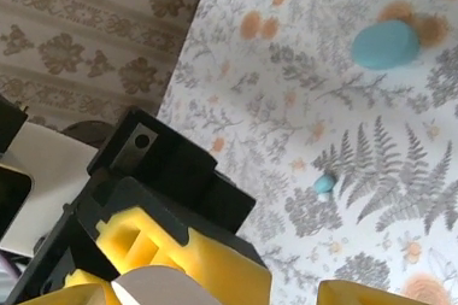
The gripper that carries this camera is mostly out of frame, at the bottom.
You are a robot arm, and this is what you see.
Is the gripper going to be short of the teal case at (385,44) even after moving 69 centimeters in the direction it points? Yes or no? No
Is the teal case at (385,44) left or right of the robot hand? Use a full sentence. To reach the teal case at (385,44), the hand has to go right.
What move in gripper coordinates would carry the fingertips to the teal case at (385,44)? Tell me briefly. It's 16.3 centimeters right, 4.2 centimeters down and 34.4 centimeters forward.
